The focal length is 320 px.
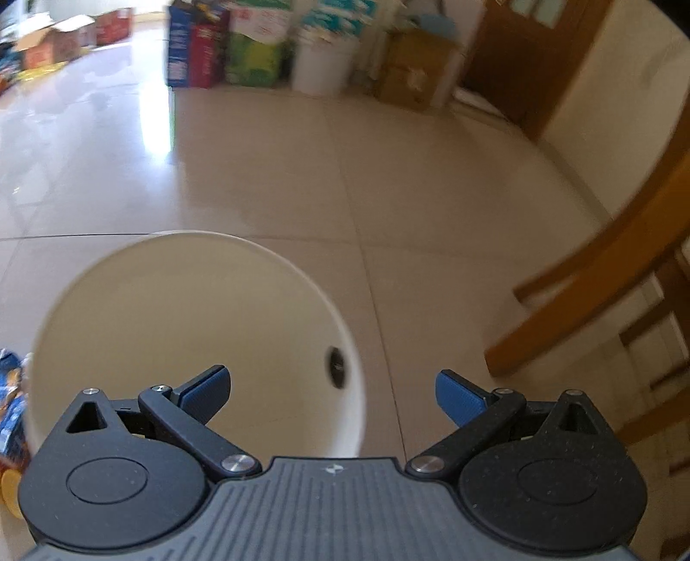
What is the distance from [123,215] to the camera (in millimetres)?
518

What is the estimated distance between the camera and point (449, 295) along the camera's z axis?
26.30 inches

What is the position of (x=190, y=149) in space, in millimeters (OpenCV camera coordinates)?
(-356, -380, 674)

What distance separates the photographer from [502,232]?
2.848 feet

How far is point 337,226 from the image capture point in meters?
0.652

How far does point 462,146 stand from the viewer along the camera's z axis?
1121 mm

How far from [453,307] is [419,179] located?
0.426 m

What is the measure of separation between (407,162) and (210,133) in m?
0.577

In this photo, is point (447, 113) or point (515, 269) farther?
point (447, 113)

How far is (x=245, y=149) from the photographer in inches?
28.33

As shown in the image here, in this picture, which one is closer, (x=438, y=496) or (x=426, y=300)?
(x=438, y=496)

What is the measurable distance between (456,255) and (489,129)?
3.750 feet

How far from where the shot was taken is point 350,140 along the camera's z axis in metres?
0.891

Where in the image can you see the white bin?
[189, 327]

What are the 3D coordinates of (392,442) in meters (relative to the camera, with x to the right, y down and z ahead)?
(0.086, 0.213, 0.474)

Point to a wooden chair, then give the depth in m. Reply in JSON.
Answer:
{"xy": [604, 276], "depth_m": 0.326}

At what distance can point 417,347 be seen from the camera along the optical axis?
1.901ft

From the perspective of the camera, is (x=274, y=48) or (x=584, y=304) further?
(x=274, y=48)

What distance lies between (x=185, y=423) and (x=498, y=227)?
3.262ft
